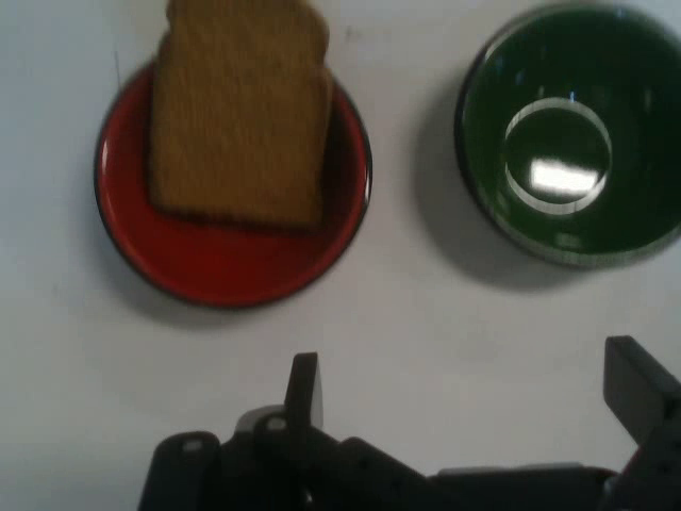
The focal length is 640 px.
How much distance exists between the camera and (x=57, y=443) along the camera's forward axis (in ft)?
1.302

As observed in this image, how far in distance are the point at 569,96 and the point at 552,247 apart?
10.9 cm

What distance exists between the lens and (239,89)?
37.6 centimetres

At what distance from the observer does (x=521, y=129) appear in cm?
41.4

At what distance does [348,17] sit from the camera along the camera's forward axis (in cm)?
42.4

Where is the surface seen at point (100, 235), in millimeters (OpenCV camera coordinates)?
(-151, -12, 407)

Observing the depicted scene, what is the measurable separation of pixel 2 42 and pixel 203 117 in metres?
0.150

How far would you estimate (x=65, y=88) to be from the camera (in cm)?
41.2

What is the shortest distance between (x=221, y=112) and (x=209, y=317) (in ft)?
0.418

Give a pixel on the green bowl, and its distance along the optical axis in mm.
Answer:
(570, 133), 416 mm

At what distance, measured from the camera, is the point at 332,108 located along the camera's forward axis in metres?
0.385

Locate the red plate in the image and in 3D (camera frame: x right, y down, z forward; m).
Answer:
[230, 265], at (-0.068, 0.007, 0.394)

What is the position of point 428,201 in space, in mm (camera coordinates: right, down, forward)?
(57, -35, 419)

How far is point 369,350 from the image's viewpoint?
41.0cm

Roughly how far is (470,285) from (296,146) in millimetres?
143

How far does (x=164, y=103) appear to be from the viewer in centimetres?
37.4

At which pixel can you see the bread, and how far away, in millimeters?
(236, 115), 377 millimeters
